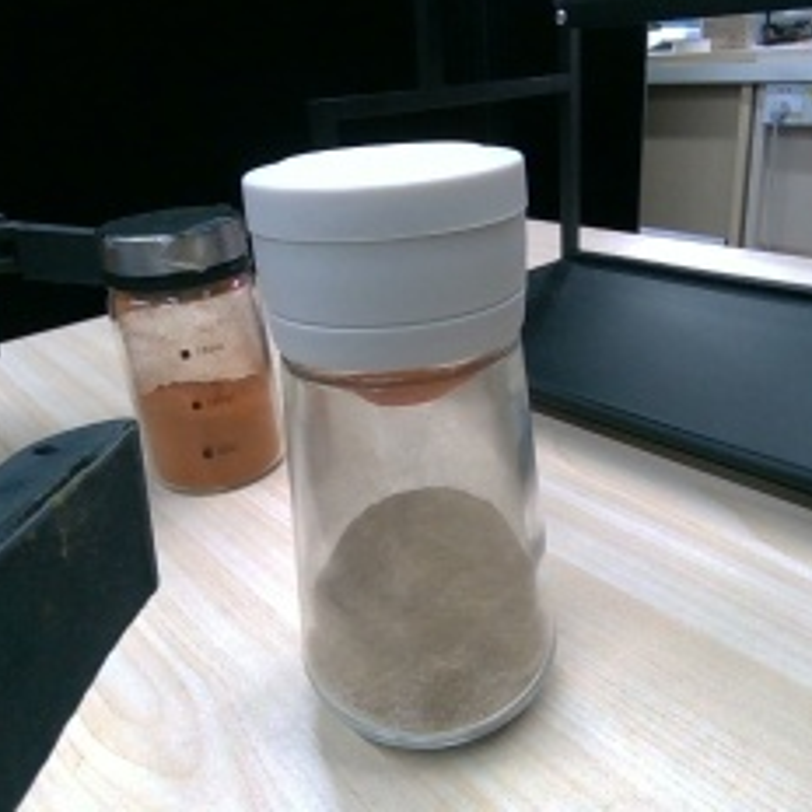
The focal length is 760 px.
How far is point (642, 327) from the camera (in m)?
0.418
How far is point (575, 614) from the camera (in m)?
0.235
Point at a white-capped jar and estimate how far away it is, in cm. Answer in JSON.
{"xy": [386, 225], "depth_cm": 13.6}
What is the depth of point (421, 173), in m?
0.140
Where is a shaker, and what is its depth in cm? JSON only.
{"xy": [180, 260], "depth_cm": 28.6}
